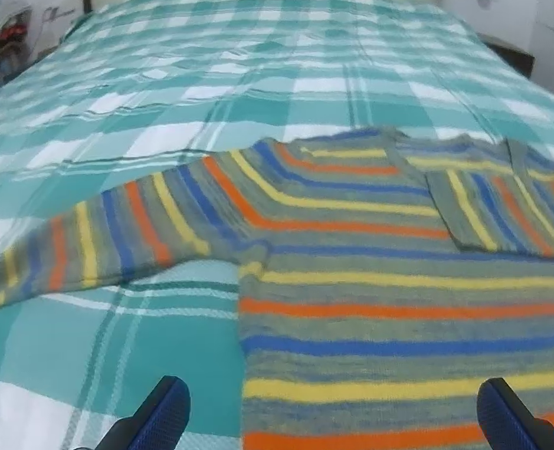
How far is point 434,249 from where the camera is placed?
0.24m

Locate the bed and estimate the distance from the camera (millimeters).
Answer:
(277,65), 645 millimeters

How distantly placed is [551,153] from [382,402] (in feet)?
1.32

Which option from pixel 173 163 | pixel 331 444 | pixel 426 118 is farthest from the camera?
pixel 426 118

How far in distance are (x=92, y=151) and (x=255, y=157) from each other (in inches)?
8.22

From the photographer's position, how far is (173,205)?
0.30m

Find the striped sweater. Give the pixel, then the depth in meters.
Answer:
(430, 336), 0.180 meters

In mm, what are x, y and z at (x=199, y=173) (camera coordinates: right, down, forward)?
(-71, -48, 326)

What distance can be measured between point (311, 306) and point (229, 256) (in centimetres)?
7.1

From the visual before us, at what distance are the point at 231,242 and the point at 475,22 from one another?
1950 millimetres

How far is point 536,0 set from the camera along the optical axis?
1.31m

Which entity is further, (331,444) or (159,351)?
(159,351)

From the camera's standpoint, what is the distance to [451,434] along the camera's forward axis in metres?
0.13

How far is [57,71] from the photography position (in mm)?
991

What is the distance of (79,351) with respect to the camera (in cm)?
19.0

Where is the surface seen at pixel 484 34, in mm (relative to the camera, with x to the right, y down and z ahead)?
(1031, -1068, 1508)

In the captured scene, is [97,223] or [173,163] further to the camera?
[173,163]

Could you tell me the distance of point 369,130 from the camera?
37.1cm

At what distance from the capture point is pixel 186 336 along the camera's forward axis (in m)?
0.20
